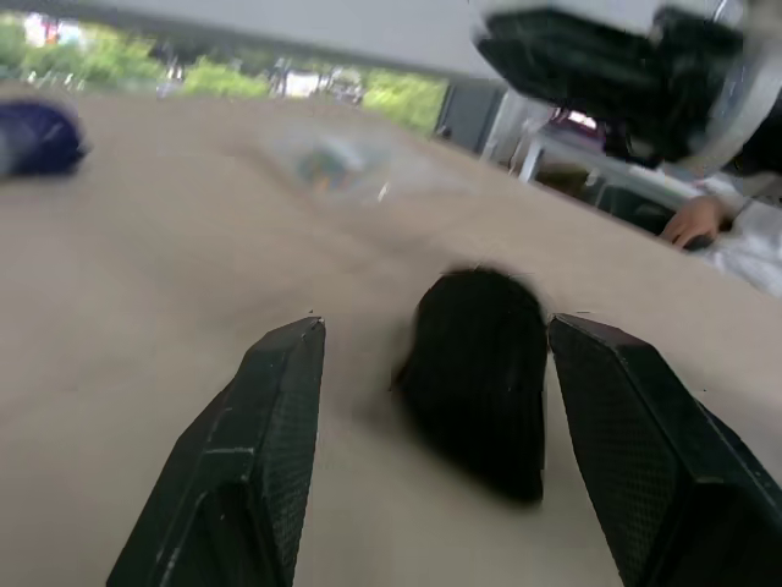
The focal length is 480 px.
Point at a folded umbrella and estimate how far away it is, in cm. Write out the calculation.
Pixel: (36, 136)
Endpoints: (42, 100), (42, 175)
Apparent size = 175 - 100 = 75 px
Actual size: about 4.8 cm
Depth = focal length * actual size / apparent size = 480 * 4.8 / 75 = 30.7 cm
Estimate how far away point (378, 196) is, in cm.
43.2
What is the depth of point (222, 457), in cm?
6.0
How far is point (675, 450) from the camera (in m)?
0.060
